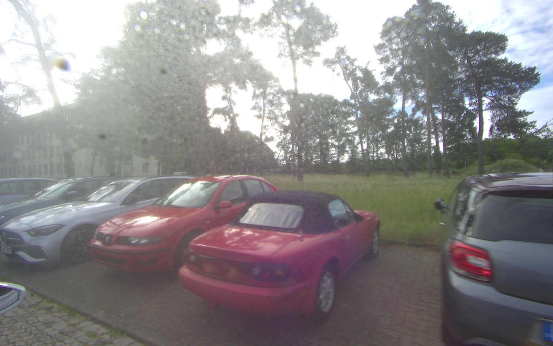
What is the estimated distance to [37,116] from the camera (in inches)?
903

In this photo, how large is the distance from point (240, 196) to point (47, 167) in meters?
76.4

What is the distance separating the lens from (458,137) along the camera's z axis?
4445 cm

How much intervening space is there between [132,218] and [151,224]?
58cm

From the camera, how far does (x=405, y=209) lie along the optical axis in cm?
885

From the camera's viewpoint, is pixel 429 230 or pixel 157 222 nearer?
pixel 157 222

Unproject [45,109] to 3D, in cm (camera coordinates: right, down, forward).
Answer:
(-2035, -586, 2492)

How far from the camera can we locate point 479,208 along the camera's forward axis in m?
2.39

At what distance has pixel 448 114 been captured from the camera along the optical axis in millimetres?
42355

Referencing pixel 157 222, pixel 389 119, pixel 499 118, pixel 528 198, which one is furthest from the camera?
pixel 389 119

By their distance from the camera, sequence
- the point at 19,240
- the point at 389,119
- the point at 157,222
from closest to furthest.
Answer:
the point at 157,222
the point at 19,240
the point at 389,119

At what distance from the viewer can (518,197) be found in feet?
7.09

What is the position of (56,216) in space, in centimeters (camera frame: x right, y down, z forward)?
(-386, 64, 496)

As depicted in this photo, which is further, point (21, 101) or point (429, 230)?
point (21, 101)

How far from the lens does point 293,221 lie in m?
4.43

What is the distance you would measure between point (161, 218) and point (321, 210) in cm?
250

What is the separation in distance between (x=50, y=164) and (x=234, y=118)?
67397 mm

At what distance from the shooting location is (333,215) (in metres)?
3.52

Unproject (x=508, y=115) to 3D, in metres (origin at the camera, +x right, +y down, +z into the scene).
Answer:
(30.33, -7.88, 36.97)

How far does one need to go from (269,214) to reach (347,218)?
1.13 m

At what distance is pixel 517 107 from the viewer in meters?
35.7

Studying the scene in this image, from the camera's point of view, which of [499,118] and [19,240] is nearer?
[19,240]

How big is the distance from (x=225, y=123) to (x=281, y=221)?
11287mm
